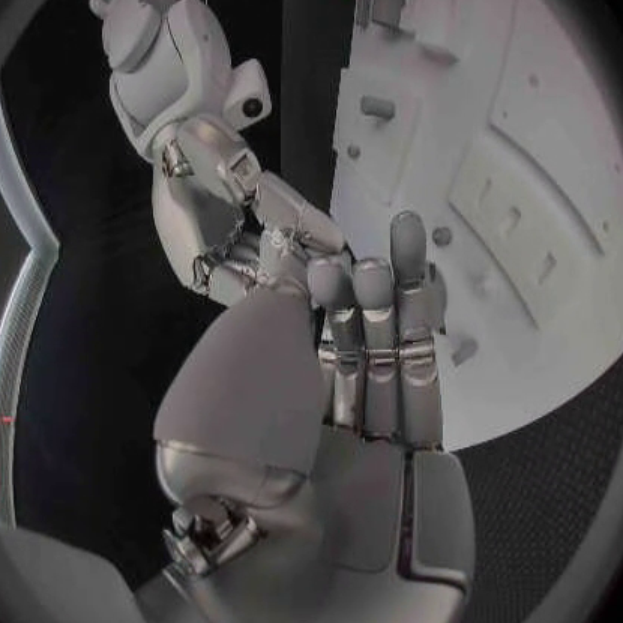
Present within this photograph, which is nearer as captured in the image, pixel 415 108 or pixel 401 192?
pixel 415 108

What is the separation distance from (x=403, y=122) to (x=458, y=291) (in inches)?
5.39

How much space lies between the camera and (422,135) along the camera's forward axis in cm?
15.0

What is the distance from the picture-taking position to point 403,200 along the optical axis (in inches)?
7.85

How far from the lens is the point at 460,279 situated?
15.6cm

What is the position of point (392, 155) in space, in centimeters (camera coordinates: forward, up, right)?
(18.3, 12.9, 8.7)

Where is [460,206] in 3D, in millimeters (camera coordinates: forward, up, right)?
(137, 67, 124)

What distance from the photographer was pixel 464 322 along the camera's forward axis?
0.525ft

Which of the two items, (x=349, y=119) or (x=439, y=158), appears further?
(x=349, y=119)

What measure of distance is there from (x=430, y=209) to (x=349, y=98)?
6.32 inches

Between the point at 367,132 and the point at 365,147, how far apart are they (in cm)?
1.5

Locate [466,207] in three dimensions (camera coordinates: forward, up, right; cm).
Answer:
(13.1, 6.5, 12.5)

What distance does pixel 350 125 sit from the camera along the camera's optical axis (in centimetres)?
22.6

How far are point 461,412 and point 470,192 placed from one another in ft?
0.571

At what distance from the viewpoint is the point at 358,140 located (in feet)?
0.737

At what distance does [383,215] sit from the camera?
0.766ft

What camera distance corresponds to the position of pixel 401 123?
0.513 feet

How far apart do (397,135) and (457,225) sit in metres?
0.092

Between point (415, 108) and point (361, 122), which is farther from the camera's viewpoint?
point (361, 122)

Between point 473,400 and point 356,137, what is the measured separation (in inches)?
10.88

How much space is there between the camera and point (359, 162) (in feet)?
0.787
